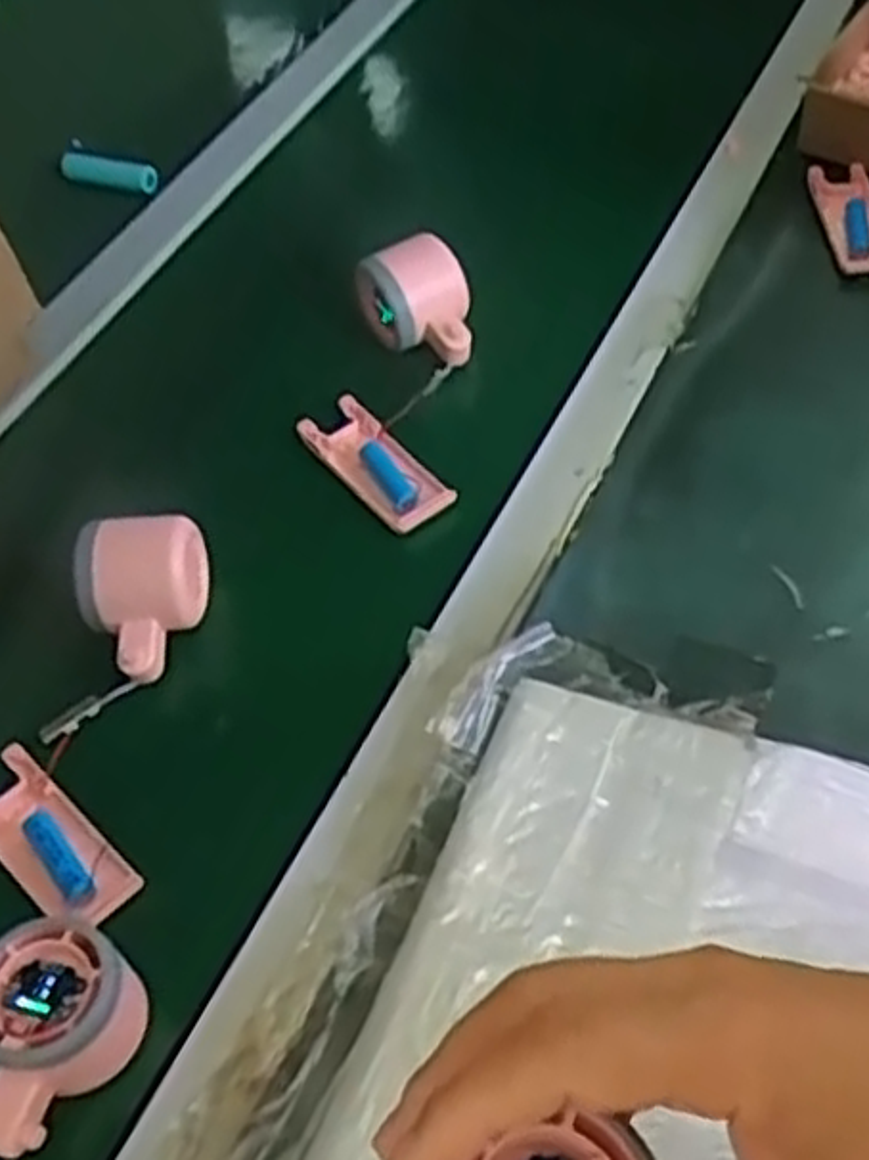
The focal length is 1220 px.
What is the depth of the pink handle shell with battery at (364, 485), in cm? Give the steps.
Edges: (308, 418), (423, 525)
True span ≈ 8.9 cm
Span in the image = √((423 - 308)² + (525 - 418)²) = 157 px
Depth = focal length · true span / span in the image = 1220 · 8.9 / 157 = 69.2 cm
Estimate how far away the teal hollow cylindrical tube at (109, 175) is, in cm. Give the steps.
Edges: (59, 163), (158, 182)
True span ≈ 7.2 cm
Span in the image = √((158 - 59)² + (182 - 163)²) = 101 px
Depth = focal length · true span / span in the image = 1220 · 7.2 / 101 = 87.0 cm
